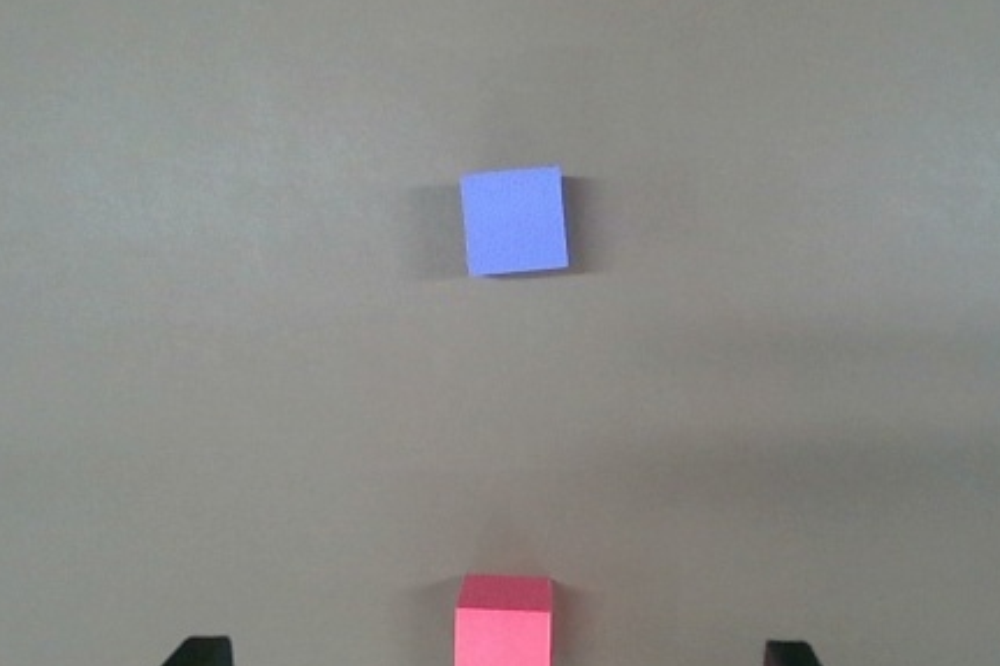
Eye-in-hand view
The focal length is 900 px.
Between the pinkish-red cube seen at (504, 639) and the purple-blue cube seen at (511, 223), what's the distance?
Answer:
about 261 mm
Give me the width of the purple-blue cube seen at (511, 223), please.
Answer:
about 60 mm
